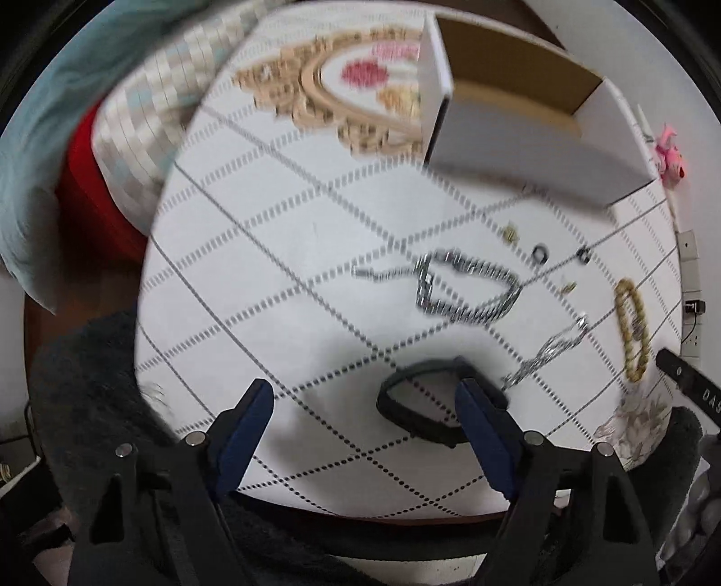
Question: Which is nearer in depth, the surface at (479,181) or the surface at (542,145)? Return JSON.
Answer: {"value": "surface at (542,145)"}

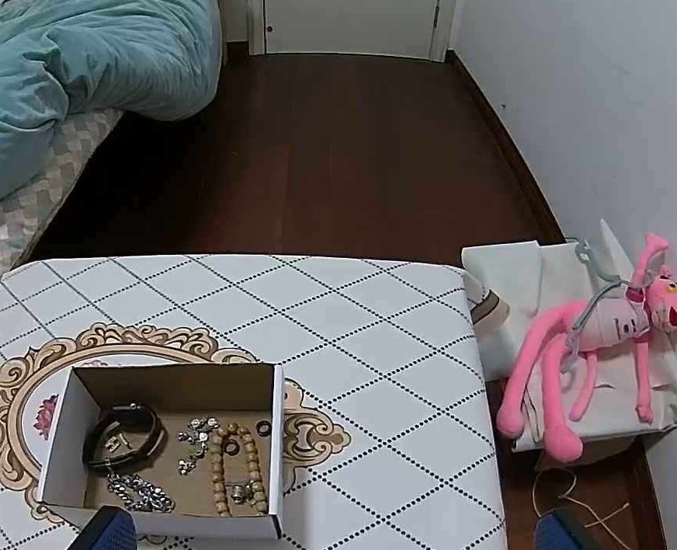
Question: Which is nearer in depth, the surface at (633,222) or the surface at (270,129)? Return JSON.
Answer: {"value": "surface at (633,222)"}

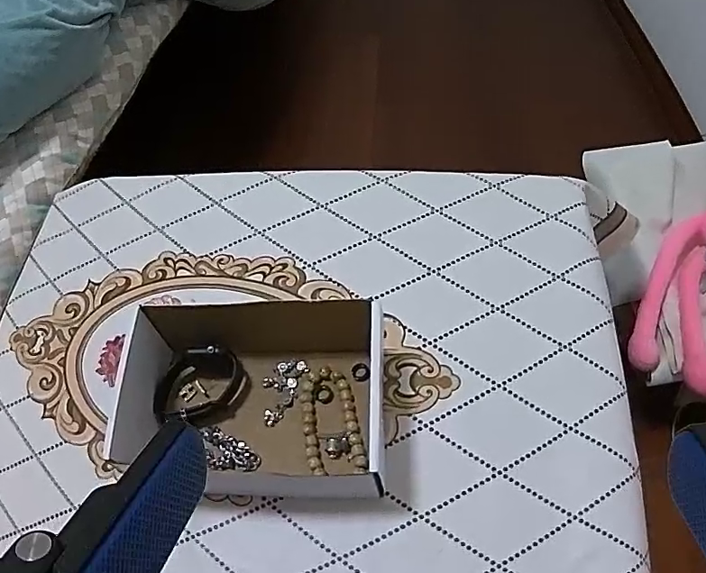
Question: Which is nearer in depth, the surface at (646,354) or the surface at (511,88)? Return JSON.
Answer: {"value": "surface at (646,354)"}

